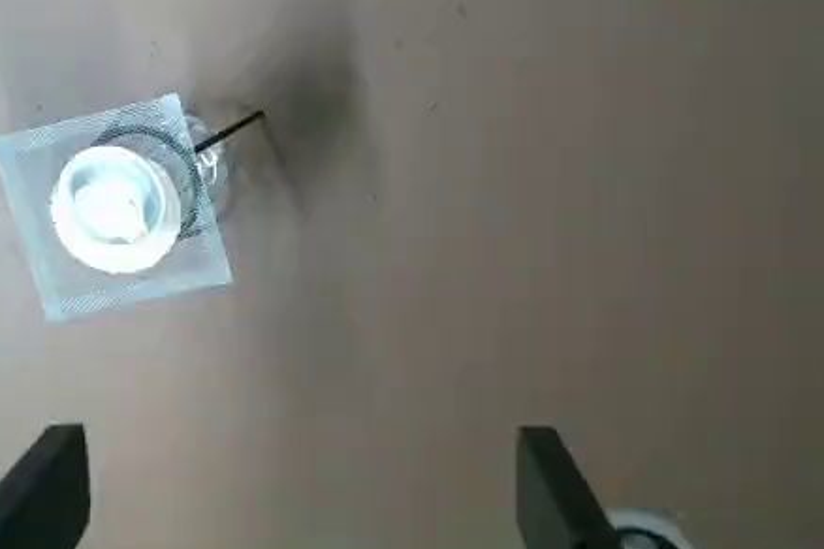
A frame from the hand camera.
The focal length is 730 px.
Along the line the hand is pointing, how far ahead of the fingertips does the white crucible lie (centimeters)?
=> 30.9
How far from the tips of my gripper is the modeling clay sample (centimeters)?
=> 33.9
sideways move needed to align with the white crucible (centimeters)? Use signs: + is right.
=> -16.4
